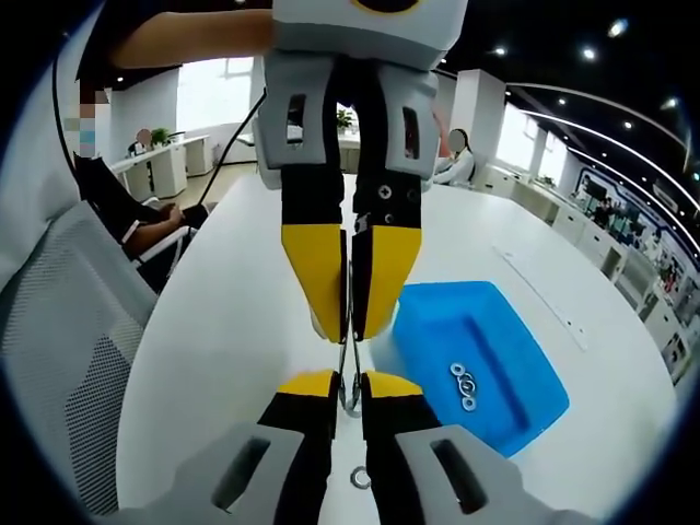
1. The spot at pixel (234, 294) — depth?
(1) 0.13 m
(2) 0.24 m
2
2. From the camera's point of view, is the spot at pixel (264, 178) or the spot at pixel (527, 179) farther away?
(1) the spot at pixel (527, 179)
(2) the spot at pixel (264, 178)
1
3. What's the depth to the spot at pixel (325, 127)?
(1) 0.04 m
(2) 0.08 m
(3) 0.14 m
2
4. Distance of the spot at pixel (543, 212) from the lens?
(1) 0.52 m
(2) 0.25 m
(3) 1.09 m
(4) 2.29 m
4
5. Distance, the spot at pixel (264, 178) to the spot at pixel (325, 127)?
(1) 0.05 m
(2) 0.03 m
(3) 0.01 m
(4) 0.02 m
2
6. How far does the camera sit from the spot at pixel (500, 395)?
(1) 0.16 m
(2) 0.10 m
1
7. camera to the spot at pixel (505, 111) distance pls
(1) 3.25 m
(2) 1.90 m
1
